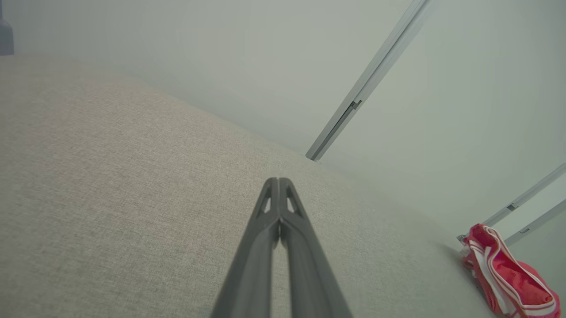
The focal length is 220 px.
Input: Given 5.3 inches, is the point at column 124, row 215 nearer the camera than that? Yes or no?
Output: No
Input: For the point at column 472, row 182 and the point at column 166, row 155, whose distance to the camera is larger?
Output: point at column 472, row 182
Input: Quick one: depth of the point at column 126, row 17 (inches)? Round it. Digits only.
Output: 21
